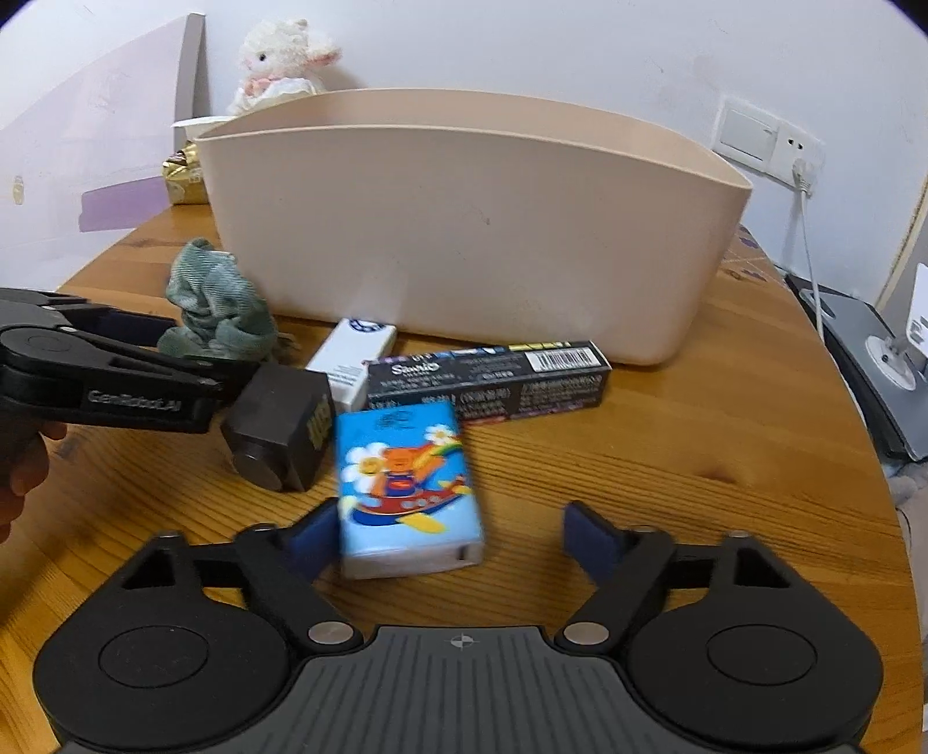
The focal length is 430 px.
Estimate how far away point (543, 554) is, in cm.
15.8
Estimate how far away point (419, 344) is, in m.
0.236
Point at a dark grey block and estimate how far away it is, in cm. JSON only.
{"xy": [282, 427], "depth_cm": 15.2}
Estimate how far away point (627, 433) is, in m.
0.203
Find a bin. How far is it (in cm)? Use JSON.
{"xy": [464, 232], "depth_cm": 17.7}
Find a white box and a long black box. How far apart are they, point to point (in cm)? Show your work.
White box: pixel (351, 363), depth: about 20.3 cm
Long black box: pixel (493, 377), depth: about 18.9 cm
Gap in the image plane: about 6.7 cm
Depth gap = 20.3 - 18.9 = 1.4 cm
Distance = sqrt(gap in the image plane^2 + depth gap^2) = sqrt(6.7^2 + 1.4^2) = 6.8 cm
